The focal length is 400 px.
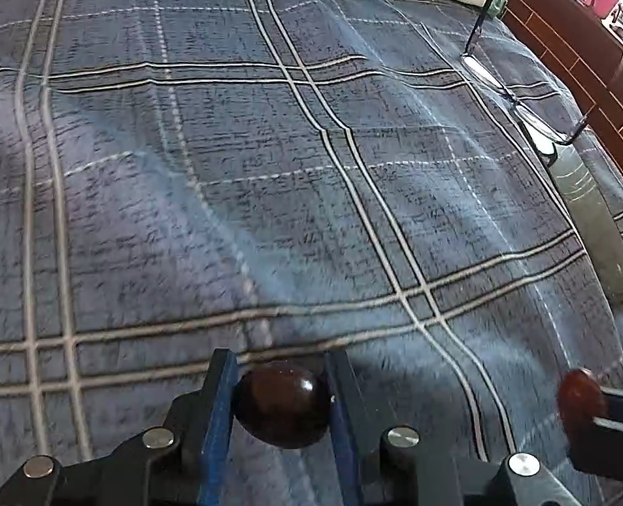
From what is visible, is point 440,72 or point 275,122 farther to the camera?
point 440,72

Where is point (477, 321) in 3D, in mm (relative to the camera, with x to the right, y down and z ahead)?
(79, 32, 177)

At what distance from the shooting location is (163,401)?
0.119 meters

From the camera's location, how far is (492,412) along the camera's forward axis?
0.502 ft

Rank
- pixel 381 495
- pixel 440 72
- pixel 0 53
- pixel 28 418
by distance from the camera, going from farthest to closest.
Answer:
pixel 440 72
pixel 0 53
pixel 28 418
pixel 381 495

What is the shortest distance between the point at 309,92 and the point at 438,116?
93 mm

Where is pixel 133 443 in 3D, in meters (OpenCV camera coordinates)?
(-0.037, 0.041, 0.072)

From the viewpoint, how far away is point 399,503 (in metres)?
0.066

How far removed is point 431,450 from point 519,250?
17.5 cm

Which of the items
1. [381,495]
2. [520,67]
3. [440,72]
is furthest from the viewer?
[520,67]

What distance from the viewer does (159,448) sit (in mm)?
72

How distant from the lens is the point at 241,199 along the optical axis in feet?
0.550

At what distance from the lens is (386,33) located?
11.75 inches

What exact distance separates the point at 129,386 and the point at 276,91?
0.168 meters

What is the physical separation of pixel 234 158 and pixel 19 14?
203 mm

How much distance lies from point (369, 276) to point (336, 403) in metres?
0.082

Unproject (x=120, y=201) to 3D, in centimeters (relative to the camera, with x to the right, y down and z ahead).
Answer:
(-7.6, -2.1, 14.8)

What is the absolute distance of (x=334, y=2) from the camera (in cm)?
29.6

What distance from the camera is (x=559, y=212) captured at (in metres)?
0.239

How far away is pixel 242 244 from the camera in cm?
15.6

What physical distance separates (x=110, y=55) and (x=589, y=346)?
1.067ft

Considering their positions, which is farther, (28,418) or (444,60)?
(444,60)

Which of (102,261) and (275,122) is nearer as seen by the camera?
(102,261)
